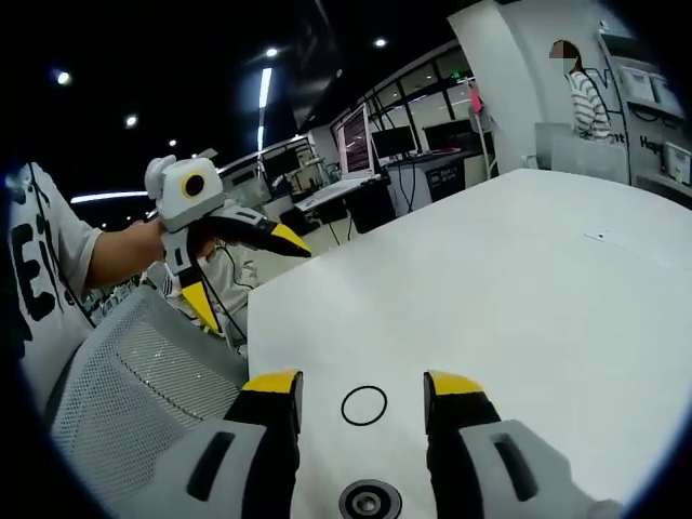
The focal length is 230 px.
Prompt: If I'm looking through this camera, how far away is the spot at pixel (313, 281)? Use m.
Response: 0.441 m

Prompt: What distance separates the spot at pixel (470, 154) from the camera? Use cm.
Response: 187.9 cm

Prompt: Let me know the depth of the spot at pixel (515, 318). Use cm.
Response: 20.4 cm

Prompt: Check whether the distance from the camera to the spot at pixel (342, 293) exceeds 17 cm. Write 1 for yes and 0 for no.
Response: 1

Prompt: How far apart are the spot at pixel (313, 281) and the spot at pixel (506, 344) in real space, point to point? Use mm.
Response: 352 mm

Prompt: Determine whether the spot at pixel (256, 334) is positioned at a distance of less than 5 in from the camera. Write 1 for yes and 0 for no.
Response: 0

